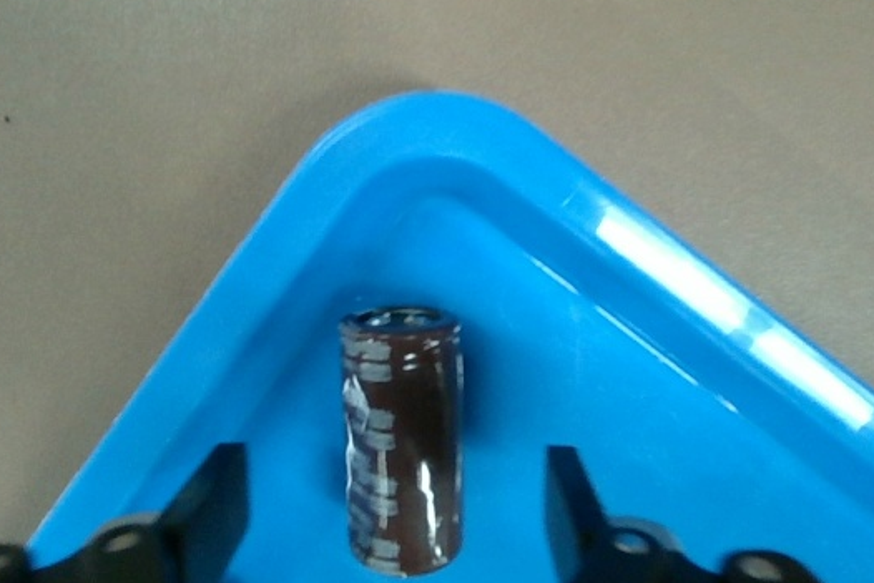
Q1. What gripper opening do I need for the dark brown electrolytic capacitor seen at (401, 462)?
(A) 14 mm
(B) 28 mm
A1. (B)

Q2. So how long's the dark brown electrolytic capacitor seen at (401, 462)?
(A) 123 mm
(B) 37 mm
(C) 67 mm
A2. (C)

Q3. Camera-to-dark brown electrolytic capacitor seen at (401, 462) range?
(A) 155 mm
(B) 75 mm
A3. (A)

